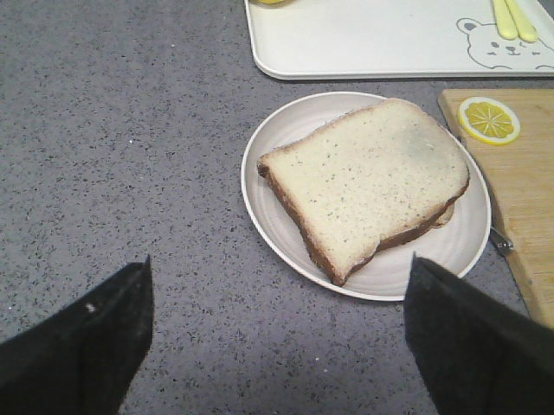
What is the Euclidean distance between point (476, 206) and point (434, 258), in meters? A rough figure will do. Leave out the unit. 0.06
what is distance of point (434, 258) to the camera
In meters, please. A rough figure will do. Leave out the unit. 0.33
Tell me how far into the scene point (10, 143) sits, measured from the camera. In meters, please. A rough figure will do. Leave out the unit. 0.35
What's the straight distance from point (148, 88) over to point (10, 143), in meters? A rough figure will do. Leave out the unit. 0.13
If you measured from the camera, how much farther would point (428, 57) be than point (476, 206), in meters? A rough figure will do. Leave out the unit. 0.14
